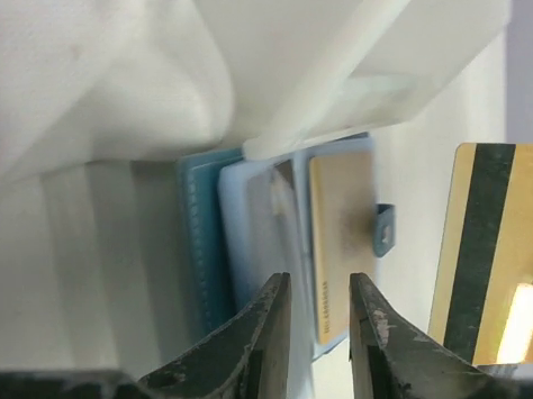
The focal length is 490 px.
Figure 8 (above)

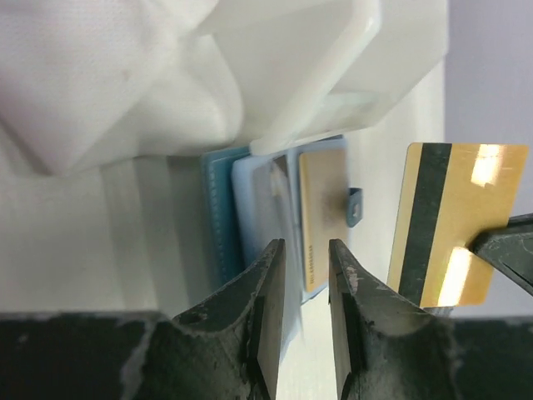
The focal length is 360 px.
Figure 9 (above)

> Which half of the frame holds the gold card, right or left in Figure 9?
right
